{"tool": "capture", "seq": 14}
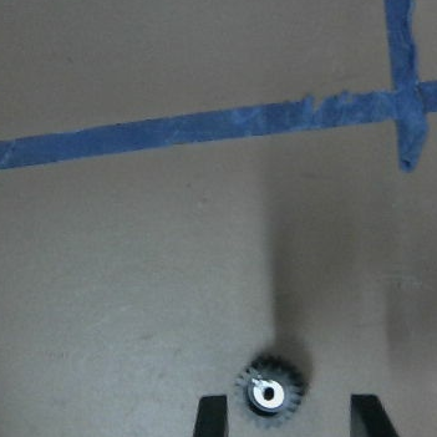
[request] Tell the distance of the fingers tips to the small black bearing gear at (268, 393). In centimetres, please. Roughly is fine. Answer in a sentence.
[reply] The small black bearing gear at (268, 393) is located 3 cm from the end effector's fingertips.
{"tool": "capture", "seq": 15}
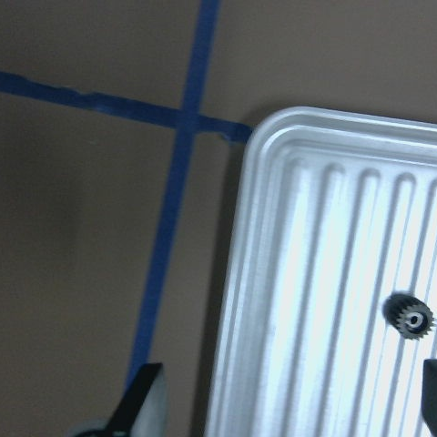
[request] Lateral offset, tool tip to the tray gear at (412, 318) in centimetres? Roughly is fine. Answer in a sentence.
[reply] Lining my fingers up with the tray gear at (412, 318) takes a sideways move of 7 cm right.
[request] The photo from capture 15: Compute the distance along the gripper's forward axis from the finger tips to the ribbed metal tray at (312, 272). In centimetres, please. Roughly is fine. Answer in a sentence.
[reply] The gripper's remaining advance to be level with the ribbed metal tray at (312, 272) is 6 cm.
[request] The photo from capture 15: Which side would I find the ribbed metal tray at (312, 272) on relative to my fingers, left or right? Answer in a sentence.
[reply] The side of the gripper that the ribbed metal tray at (312, 272) is on is the right.
